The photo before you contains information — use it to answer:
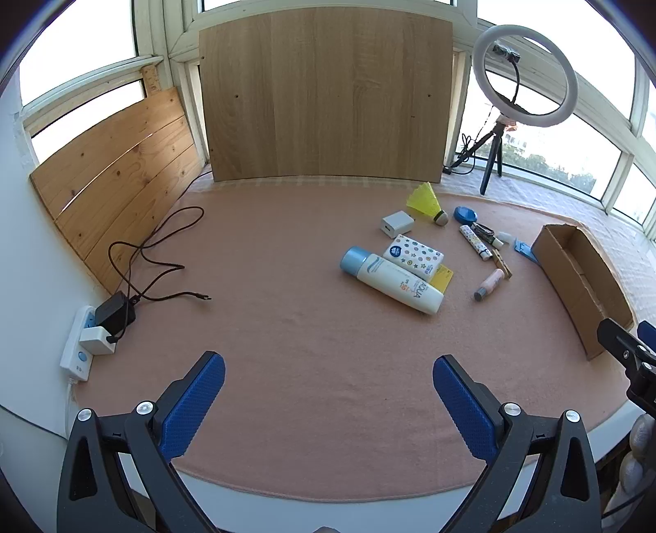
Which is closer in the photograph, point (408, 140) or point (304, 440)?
point (304, 440)

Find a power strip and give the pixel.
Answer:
(80, 349)

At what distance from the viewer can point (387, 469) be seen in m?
0.20

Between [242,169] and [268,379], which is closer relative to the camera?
[268,379]

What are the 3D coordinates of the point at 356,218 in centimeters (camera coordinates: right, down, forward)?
(4.7, -10.7, 43.8)

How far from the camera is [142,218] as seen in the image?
403mm

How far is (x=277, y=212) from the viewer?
457 mm

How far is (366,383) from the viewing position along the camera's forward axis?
0.848ft

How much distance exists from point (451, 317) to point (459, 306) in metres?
0.03

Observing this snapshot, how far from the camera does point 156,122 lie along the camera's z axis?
38.6 centimetres

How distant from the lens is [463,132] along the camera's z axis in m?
0.53

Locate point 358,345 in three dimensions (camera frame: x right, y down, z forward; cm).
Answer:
(3.3, 7.8, 28.9)

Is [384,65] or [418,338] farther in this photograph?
[384,65]

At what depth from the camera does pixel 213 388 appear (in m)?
0.09

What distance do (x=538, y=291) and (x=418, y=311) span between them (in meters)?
0.25

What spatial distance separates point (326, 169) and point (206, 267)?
13.44 inches

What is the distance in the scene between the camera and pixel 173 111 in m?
0.43

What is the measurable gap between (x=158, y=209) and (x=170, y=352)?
348 millimetres
